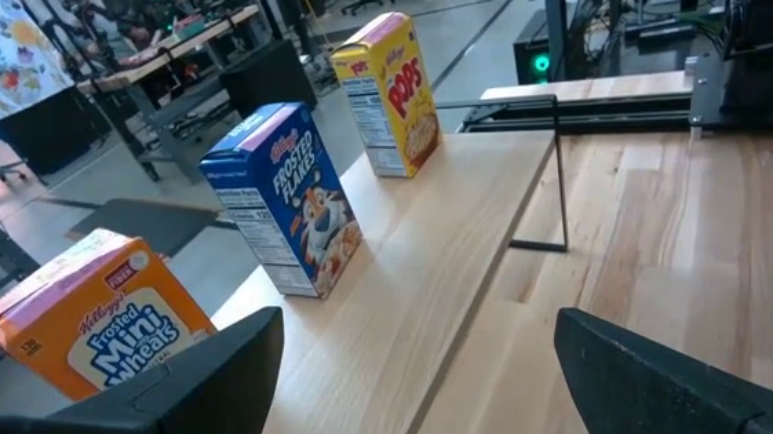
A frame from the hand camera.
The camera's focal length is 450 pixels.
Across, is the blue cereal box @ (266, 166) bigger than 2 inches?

yes

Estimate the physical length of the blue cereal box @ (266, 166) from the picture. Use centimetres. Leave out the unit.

12.5

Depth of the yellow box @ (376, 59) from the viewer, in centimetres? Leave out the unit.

35.5

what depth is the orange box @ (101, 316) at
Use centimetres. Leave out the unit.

21.0

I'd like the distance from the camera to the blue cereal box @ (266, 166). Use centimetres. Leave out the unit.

26.7

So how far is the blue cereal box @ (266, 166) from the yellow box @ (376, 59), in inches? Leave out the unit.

5.9

